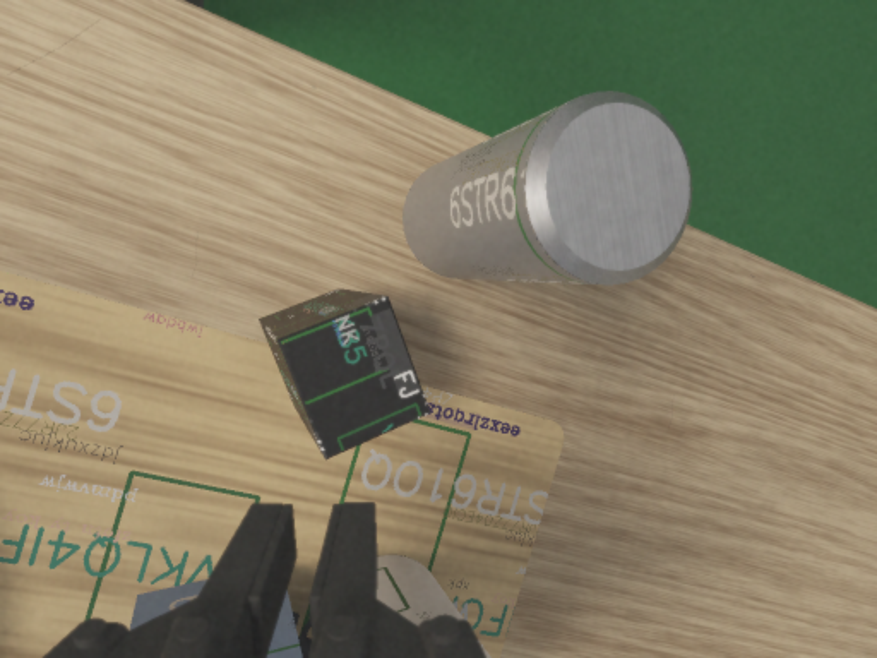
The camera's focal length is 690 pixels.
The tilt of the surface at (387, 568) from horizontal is 90°.
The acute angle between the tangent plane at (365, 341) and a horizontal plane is 0°.
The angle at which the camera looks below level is 71°.
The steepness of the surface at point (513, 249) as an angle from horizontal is 90°.
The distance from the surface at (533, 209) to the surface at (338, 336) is 3 in.
